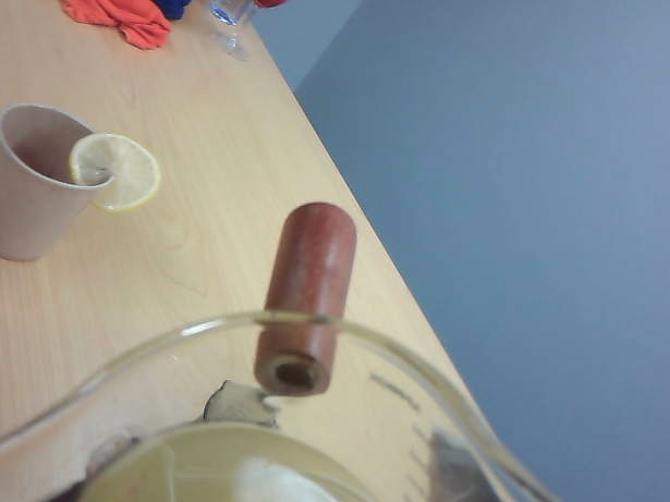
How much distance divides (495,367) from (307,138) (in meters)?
1.153

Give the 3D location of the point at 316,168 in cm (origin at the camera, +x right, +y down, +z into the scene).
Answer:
(-3.0, -13.6, 81.2)

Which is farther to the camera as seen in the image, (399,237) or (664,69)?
(399,237)

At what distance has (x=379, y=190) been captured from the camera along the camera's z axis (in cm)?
214.6

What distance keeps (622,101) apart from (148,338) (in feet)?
5.131

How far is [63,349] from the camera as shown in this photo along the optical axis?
34.1 cm

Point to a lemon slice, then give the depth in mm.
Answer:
[116,172], 345 mm

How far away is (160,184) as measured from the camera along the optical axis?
52.3 cm

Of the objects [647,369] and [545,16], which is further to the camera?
[545,16]

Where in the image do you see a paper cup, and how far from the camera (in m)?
(27, 181), 0.302 m

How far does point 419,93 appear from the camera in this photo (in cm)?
203.4

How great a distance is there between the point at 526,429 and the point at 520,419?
3.3 centimetres

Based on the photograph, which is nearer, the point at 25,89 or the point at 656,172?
the point at 25,89

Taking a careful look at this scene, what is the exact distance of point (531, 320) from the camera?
1598mm

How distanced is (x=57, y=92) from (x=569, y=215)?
145.6cm

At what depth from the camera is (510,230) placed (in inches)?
66.24

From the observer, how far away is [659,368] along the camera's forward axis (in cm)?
133.8

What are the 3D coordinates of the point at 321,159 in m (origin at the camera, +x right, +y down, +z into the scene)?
(-0.022, -0.157, 0.850)

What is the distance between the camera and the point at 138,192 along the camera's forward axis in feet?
1.153
